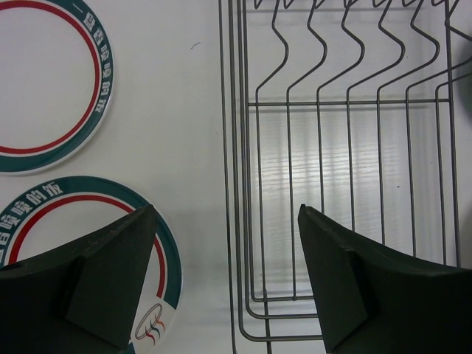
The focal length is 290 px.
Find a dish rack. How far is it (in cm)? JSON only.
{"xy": [340, 90], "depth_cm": 30.6}
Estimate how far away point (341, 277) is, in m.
0.09
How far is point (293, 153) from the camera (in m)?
0.30
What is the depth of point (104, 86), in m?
0.29
